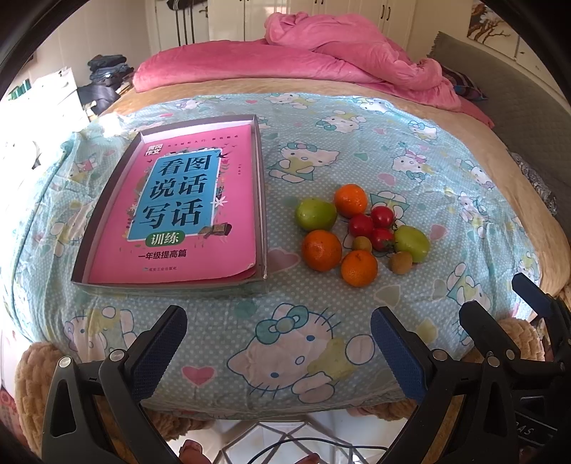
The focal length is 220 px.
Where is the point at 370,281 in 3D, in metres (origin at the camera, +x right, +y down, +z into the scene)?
(0.090, 0.038, 0.209)

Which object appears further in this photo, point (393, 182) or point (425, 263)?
point (393, 182)

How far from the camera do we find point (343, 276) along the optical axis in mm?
216

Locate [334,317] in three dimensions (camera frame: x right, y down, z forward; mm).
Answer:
(50, 69, 198)

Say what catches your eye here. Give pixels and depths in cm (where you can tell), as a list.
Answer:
- bed [500,150]
- fruits [360,232]: 24.2 cm
- shallow box [262,200]: 23.2 cm
- pink book [178,207]: 25.0 cm

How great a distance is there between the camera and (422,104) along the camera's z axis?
63.7 cm

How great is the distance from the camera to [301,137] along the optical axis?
0.362 meters

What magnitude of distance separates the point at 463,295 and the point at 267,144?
0.368m

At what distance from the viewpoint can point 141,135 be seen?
31.5 cm

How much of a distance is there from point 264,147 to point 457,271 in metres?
0.343

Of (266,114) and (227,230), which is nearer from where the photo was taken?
(227,230)

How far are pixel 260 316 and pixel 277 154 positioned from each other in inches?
9.66

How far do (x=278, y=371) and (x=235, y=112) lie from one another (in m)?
0.474

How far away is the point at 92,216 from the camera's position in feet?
0.672

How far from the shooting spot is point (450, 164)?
37.1cm

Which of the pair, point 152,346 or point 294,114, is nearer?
point 152,346

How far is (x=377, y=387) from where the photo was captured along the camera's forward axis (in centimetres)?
16.4

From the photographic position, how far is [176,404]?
0.157 metres
